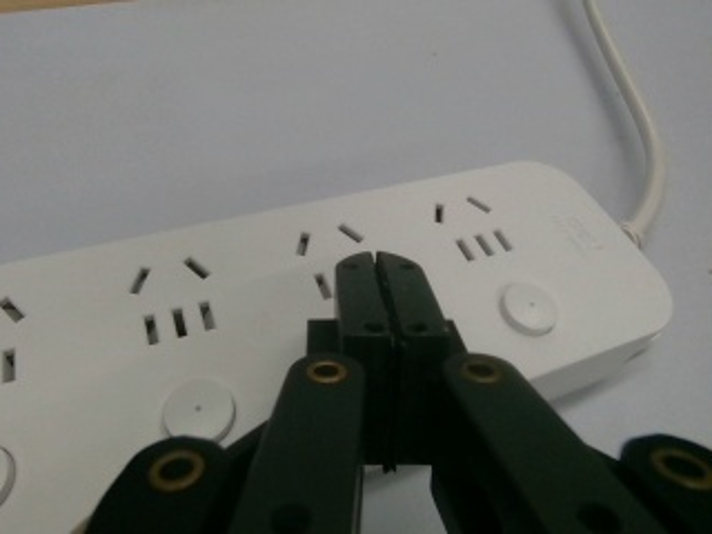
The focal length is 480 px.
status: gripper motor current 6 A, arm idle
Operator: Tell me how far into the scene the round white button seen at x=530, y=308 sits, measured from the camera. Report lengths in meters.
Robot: Roughly 0.126m from the viewpoint.
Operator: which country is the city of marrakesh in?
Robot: morocco
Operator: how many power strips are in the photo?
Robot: there's one power strip.
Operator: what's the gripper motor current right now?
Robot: the gripper motor current is 6 A.
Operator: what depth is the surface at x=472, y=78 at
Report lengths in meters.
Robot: Somewhere near 0.244m.
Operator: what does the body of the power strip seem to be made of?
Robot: it looks like it's made of plastic.
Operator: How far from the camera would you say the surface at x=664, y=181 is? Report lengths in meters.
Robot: It's 0.187m away.
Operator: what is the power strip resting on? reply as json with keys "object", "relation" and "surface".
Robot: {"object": "power strip", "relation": "on", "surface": "pale table-like surface"}
